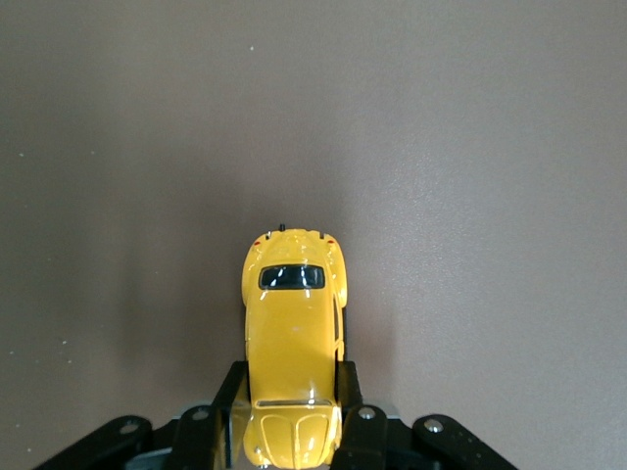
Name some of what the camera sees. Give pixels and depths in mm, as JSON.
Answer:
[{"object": "yellow beetle car", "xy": [292, 343], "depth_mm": 145}]

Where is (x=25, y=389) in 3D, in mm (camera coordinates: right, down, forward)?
(-144, 75, 187)

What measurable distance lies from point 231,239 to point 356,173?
0.067m

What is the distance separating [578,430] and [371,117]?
176 millimetres

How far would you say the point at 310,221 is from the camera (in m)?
0.181

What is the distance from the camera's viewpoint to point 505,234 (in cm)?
17.8

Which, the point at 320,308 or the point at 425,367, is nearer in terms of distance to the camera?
the point at 320,308

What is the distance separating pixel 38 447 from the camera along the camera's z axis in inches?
7.35

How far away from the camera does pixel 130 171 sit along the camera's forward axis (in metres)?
0.185

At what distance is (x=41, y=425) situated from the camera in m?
0.187

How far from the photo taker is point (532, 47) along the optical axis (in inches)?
6.99

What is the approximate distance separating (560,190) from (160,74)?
0.656 ft

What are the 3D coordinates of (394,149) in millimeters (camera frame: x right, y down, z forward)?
(37, -43, 180)

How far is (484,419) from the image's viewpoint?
17.9 cm

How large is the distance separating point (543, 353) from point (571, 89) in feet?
0.411

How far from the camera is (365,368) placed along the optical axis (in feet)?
0.593

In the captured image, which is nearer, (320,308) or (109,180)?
(320,308)
